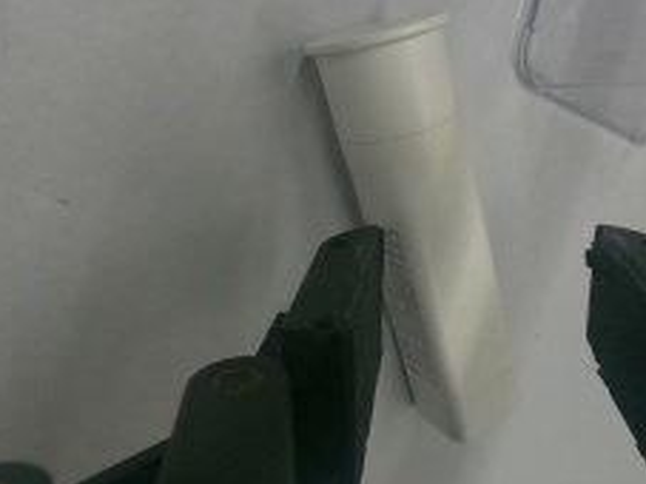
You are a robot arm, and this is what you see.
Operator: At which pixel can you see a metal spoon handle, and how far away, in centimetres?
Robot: I can't tell, because I don't see any metal spoon handle.
Operator: Locate the white tube and estimate the distance from the camera (centimetres).
Robot: column 422, row 212, 11.4 cm
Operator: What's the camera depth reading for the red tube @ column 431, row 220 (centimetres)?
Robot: I can't answer that: there isn't a red tube in the photo.
